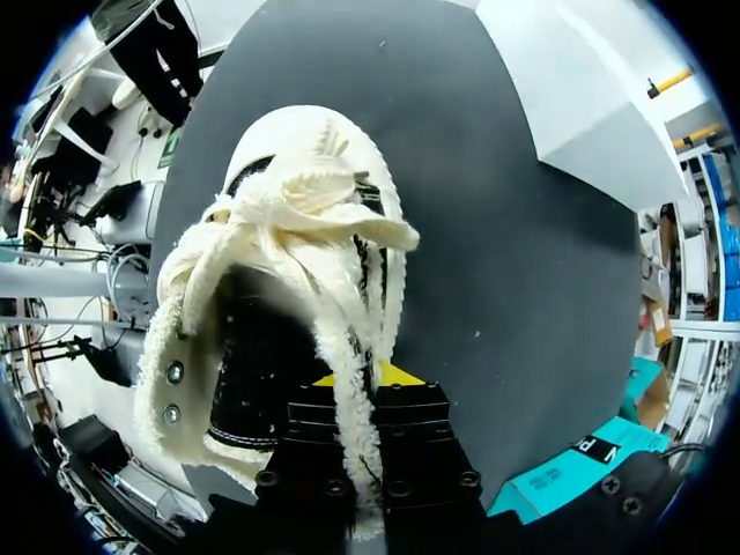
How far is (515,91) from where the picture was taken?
0.205 metres

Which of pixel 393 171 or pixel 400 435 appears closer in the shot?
pixel 400 435

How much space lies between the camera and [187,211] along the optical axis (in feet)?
0.534

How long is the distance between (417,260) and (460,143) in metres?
0.119

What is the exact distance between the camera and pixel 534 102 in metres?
0.183

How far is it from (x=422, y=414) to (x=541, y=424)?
0.242 m

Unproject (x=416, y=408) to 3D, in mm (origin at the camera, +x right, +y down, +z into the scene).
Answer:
(15, 46, 74)

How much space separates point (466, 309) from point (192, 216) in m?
0.241

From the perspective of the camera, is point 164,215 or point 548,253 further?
point 548,253

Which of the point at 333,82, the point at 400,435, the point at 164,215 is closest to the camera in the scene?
the point at 400,435

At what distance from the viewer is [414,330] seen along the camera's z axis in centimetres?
17.7

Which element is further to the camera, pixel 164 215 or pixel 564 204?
pixel 564 204

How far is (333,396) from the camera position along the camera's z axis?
7.5cm

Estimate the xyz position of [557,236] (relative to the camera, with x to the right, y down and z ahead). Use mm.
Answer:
(192, -38, 197)

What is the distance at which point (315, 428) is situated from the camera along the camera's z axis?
0.066 meters

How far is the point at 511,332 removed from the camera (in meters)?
0.186

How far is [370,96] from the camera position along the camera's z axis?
18.4 centimetres

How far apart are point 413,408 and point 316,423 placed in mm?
33

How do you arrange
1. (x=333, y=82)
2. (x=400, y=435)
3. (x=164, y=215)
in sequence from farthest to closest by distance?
(x=333, y=82)
(x=164, y=215)
(x=400, y=435)

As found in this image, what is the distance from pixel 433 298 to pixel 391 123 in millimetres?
153

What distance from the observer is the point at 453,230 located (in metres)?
0.184

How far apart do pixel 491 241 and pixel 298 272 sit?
17.0cm

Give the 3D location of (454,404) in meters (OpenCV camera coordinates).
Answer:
(0.071, 0.111, 0.178)
